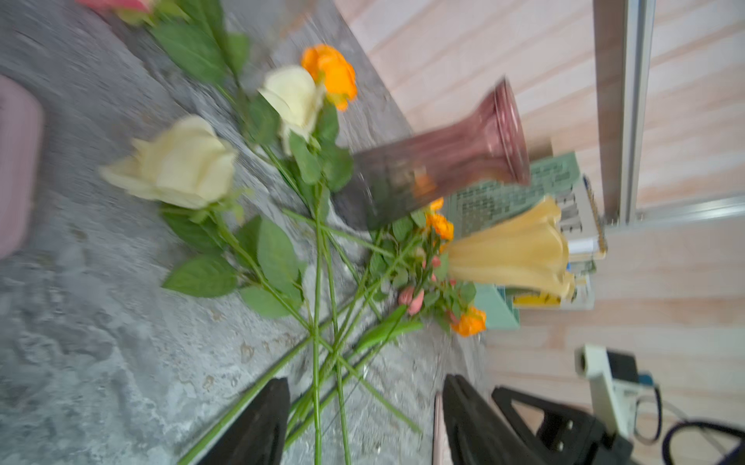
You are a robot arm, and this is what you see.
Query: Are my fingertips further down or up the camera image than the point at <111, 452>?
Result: In the camera image, the fingertips appear further up.
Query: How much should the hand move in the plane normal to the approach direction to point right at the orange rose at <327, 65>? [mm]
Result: It's 45 mm left and 119 mm up in the gripper's frame.
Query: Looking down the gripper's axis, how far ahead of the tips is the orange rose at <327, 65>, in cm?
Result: About 29.6 cm along the axis.
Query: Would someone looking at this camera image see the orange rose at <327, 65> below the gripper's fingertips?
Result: No.
